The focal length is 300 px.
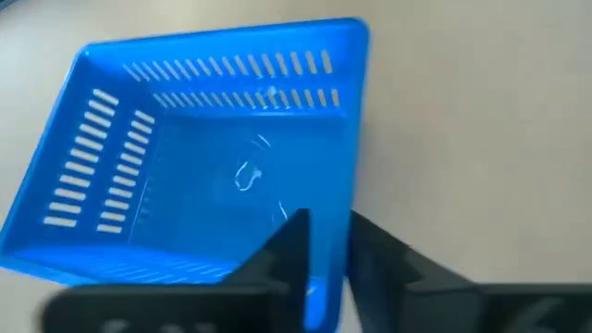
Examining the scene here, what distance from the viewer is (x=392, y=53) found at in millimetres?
188

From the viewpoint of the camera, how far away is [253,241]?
0.163 metres

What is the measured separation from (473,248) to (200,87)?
16.3 centimetres

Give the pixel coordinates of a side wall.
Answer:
[347, 186]

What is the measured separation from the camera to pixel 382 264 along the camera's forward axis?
0.066 m

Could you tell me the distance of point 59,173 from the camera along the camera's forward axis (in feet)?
0.498

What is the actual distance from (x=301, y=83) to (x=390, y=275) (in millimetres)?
114

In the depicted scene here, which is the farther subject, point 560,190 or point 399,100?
point 399,100

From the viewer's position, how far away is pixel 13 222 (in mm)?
138

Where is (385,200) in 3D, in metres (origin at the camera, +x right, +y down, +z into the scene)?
(0.045, 0.016, 0.157)

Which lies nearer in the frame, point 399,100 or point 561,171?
point 561,171

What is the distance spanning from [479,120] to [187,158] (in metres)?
0.171

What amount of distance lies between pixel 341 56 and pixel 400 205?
79mm

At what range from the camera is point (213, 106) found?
18.4cm

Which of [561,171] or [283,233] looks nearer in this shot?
[283,233]

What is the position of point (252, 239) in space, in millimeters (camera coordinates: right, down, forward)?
(-25, 38, 163)

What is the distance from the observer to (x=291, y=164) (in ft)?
0.559

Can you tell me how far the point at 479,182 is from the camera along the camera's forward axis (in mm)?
147
